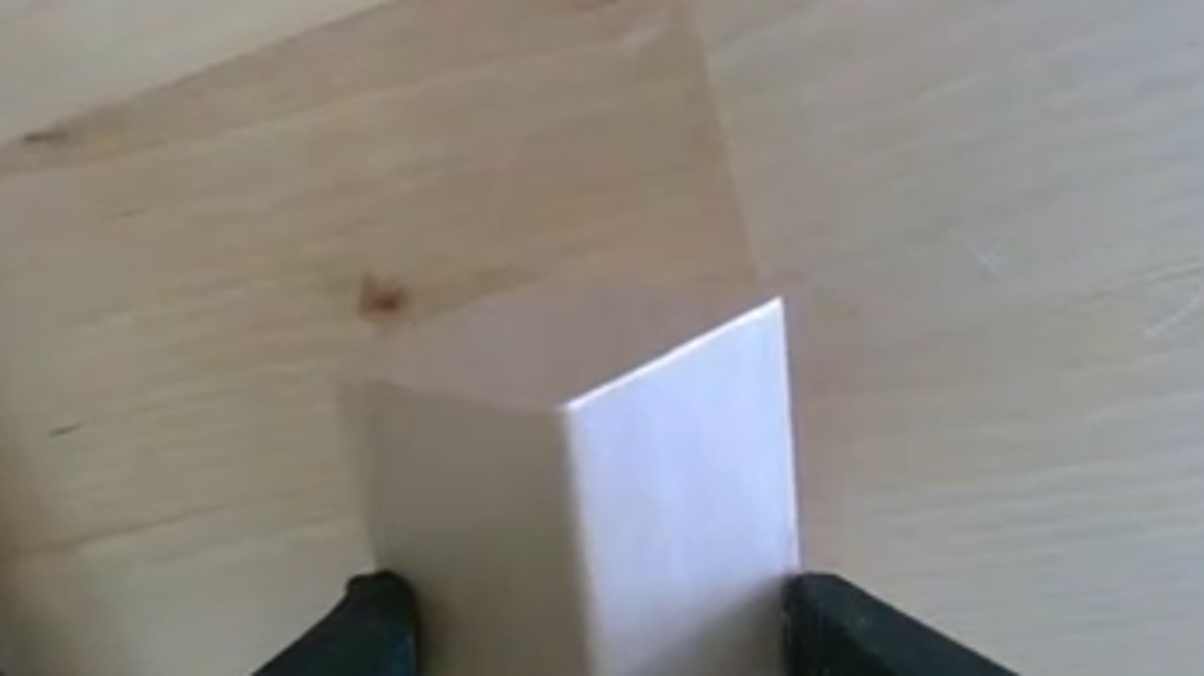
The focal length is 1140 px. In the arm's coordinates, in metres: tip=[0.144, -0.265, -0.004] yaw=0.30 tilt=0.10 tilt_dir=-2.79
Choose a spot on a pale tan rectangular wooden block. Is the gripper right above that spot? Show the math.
Pale tan rectangular wooden block: pixel (568, 418)
Going straight down, the gripper lands at: (587, 631)
Error right in the image: about -0.002 m
Error up in the image: about 0.028 m
Image right, in the arm's axes = (cos(yaw), sin(yaw)) = (cos(0.30), sin(0.30)) = (0.955, 0.296)
Image up, in the arm's axes = (-sin(yaw), cos(yaw)) = (-0.296, 0.955)
Move = error right * image right + error up * image up = -0.002 * (0.955, 0.296) + 0.028 * (-0.296, 0.955) = (-0.010, 0.026) m
Goal = tip + move = (0.144, -0.265) + (-0.010, 0.026) = (0.134, -0.239) m
Length of the move = sqrt((-0.010)^2 + 0.026^2) = 0.028 m
Lined up (within 0.02 m)? 0.028 >= 0.02, so no
